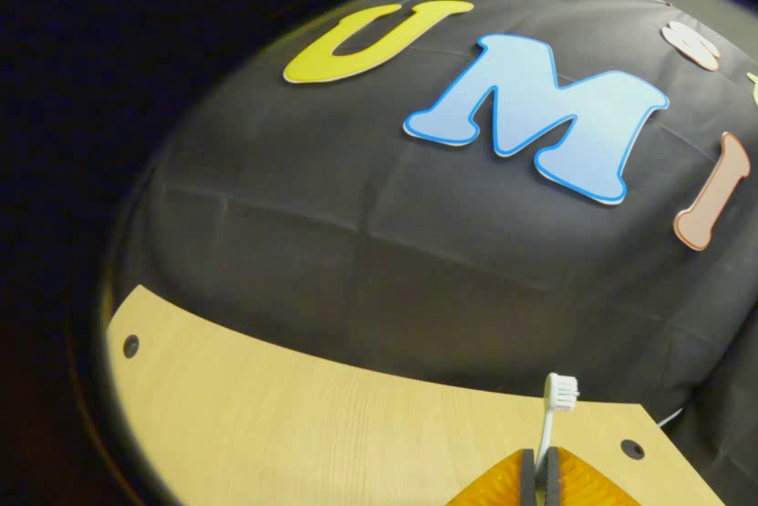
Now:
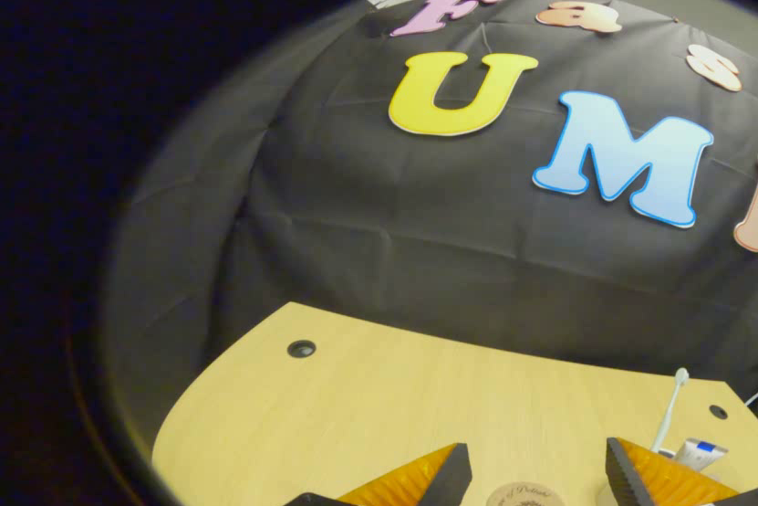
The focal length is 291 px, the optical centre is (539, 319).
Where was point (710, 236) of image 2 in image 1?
[642, 220]
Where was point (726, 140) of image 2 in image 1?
[685, 110]
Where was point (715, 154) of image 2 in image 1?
[667, 122]
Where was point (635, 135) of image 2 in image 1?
[562, 82]
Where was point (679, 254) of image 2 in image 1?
[594, 239]
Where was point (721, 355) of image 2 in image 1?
[636, 373]
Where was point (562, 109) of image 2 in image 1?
[476, 50]
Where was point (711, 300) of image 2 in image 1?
[629, 306]
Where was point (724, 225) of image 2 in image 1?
[664, 209]
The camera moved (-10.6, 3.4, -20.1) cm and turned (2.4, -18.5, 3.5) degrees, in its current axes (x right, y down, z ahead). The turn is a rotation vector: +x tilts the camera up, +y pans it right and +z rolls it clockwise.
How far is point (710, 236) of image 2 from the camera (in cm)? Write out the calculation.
Same point in image 1: (642, 220)
Lens distortion: too large to triangulate
Depth ≈ 62.9 cm
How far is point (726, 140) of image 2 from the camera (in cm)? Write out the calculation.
Same point in image 1: (685, 110)
Lens distortion: too large to triangulate
Depth ≈ 52.1 cm
